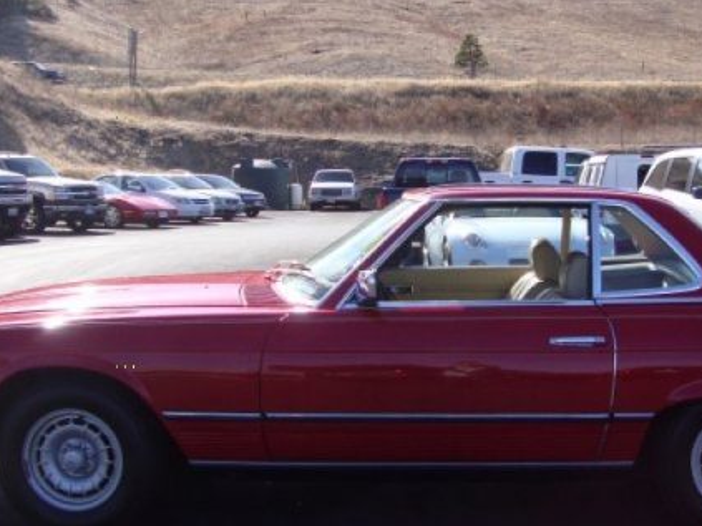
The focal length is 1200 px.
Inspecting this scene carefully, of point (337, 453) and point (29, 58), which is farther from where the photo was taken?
point (29, 58)

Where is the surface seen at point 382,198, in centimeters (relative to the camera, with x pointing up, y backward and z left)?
(92, -1713, -46)

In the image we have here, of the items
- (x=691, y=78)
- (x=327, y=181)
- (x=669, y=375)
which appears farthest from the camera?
(x=691, y=78)

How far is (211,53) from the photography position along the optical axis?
75.7 meters

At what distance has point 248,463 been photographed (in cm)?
519

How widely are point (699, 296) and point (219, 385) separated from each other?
213cm

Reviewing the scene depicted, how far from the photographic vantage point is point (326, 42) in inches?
2974

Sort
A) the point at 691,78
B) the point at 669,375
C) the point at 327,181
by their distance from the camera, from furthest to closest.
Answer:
the point at 691,78 → the point at 327,181 → the point at 669,375

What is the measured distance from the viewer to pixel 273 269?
6.47m

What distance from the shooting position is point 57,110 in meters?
49.3

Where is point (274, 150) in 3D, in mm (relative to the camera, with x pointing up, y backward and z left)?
(4955, -53094, 3325)

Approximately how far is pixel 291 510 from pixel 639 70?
68.7 m

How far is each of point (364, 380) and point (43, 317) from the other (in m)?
1.47

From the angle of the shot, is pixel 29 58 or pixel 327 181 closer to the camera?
pixel 327 181

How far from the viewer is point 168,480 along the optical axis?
5298 mm

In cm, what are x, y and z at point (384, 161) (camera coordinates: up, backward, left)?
(442, -5241, -147)

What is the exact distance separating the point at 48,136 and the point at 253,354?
1730 inches

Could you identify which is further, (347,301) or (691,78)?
(691,78)

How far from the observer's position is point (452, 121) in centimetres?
5772

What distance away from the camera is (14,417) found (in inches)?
208

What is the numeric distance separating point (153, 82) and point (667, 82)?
27432 millimetres

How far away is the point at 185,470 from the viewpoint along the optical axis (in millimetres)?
5340

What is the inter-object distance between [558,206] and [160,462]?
2091mm
